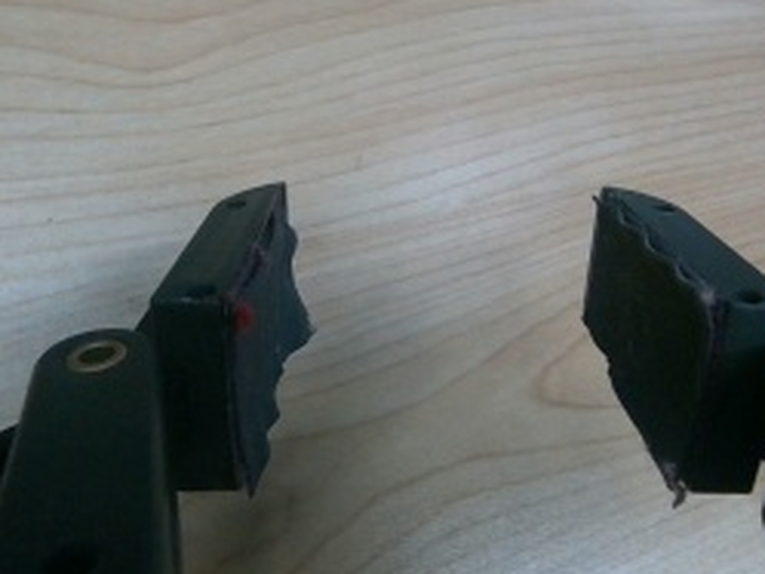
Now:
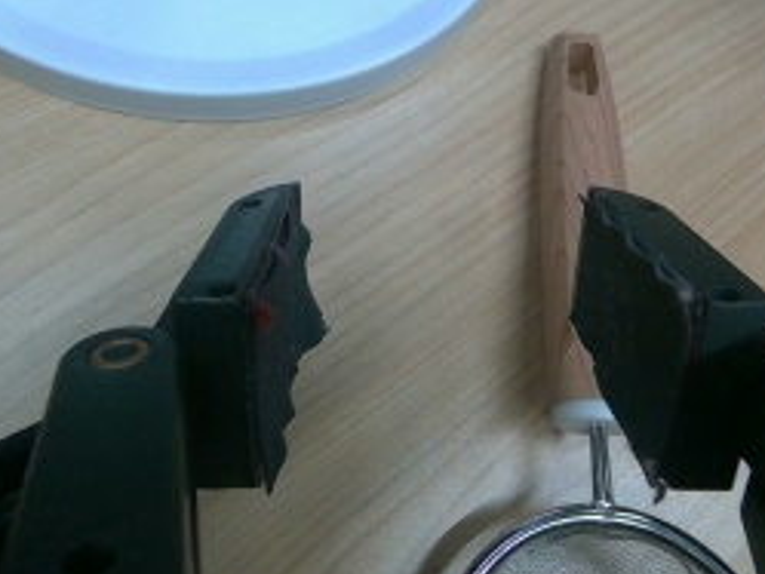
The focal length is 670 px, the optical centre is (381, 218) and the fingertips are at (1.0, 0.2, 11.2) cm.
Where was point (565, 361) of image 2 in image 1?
out of view
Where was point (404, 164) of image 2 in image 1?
[738, 46]
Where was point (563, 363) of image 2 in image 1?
out of view
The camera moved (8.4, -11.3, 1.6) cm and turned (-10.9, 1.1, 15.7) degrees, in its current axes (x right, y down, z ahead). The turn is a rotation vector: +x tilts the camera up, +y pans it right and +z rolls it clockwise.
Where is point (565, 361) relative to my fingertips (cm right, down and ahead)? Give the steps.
Match in image 1: out of view, so can't triangulate
Depth by eye ≈ 15.4 cm
Right of the camera = (x − centre x) × depth / focal length = (565 − 381) × 15.4 / 670 = 4.2 cm
Down from the camera = (y − centre y) × depth / focal length = (361 − 218) × 15.4 / 670 = 3.3 cm
Offset = (right, down, depth) − fingertips = (4.2, 3.3, 15.4) − (1.0, 0.2, 11.2) = (3.2, 3.1, 4.2) cm
If I closed now, would that point be between the fingertips? no
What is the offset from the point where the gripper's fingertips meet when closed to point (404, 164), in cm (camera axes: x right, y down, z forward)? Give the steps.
Match in image 1: (738, 46)
Lens distortion: small
Corrected for the turn = (738, 46) rotated by (10.9, -1.1, -15.7) degrees = (669, -194)
Disparity in y = -194 − 164 = -358 px
Pixels from centre = -194 − 218 = -412 px
Depth = (focal length × move down − pixels from centre × move ahead) / disparity = (670 × (-11.3) − (-412) × 1.6) / (-358) = (-7571 − (-659.2)) / (-358) = -6911.8 / (-358) = 19.3 cm
Right of the camera = (x − centre x) × depth / focal length = (404 − 381) × 19.3 / 670 = 0.7 cm
Down from the camera = (y − centre y) × depth / focal length = (164 − 218) × 19.3 / 670 = -1.6 cm
Offset = (right, down, depth) − fingertips = (0.7, -1.6, 19.3) − (1.0, 0.2, 11.2) = (-0.3, -1.8, 8.1) cm
If I closed now, would that point be between the fingertips? no
